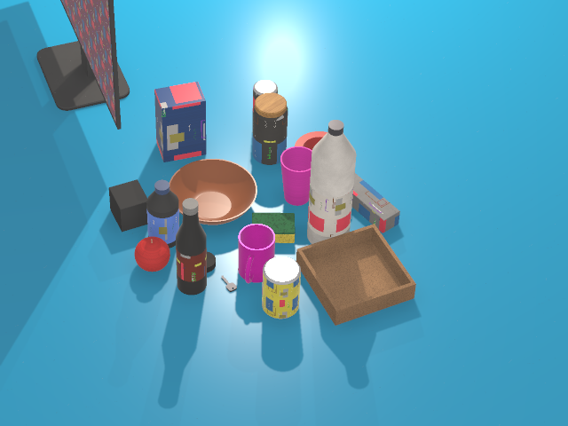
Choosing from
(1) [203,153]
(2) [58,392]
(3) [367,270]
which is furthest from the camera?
(1) [203,153]

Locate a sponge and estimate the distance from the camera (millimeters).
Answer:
(278, 224), 3232 millimeters

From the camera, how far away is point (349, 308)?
3.073 meters

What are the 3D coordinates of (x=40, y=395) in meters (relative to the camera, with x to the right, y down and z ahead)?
(-0.458, 0.343, 2.952)

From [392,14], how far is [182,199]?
2.646ft

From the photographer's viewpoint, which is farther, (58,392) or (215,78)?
(215,78)

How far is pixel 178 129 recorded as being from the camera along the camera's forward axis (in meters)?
3.340

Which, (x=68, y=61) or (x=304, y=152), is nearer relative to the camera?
(x=304, y=152)

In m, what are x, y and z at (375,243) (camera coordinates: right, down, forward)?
(0.189, 0.063, 3.232)

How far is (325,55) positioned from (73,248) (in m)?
0.821

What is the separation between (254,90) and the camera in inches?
132.77

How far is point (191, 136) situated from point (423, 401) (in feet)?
2.632

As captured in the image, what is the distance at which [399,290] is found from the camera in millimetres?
3107

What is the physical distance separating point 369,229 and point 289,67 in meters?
0.572

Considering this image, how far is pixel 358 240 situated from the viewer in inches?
127.19

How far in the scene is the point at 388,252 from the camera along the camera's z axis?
3.183 meters

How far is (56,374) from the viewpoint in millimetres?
2988

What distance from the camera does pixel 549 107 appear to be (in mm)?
3558
